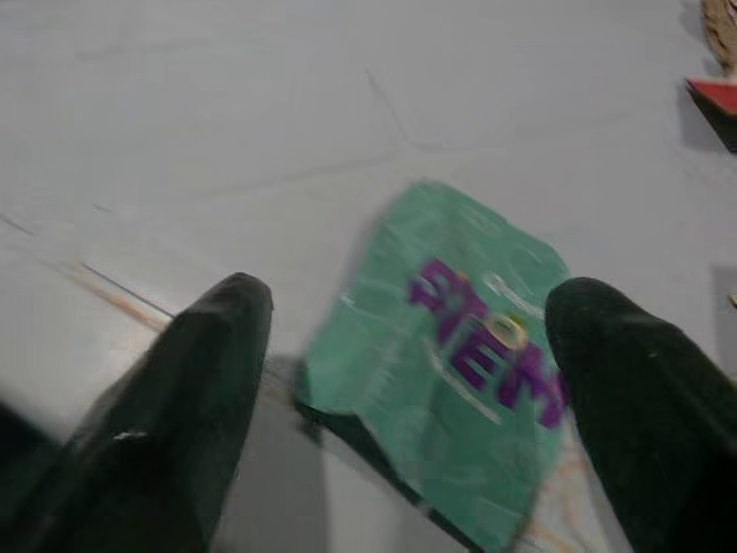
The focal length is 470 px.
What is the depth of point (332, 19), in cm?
24.5
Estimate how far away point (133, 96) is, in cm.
18.4
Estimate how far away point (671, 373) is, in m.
0.063
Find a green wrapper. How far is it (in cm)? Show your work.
Location: (461, 347)
Endpoints: (335, 300), (564, 424)
Size in the image = sqrt((564 - 335)**2 + (424 - 300)**2) = 260 px
Real size ~ 6.6 cm
Depth = focal length * real size / size in the image = 470 * 6.6 / 260 = 11.9 cm
